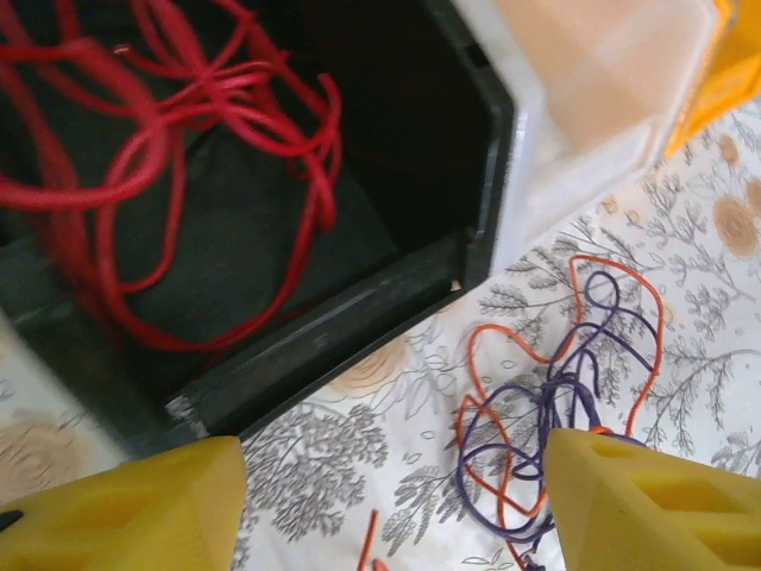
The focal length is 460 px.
If this photo were printed on thin paper and viewed from the front, which side would the yellow plastic bin at (733, 77) be on, left or right?
1: right 2: left
1
For a narrow frame that holds only half the photo, right or left, which half should go in so the part of the white plastic bin at (616, 64) is excluded?
1: right 2: left
2
Suppose a toy car drives from the yellow plastic bin at (733, 77) straight to the photo's right side. Does it have to cross the middle of the photo?
1: no 2: yes
1
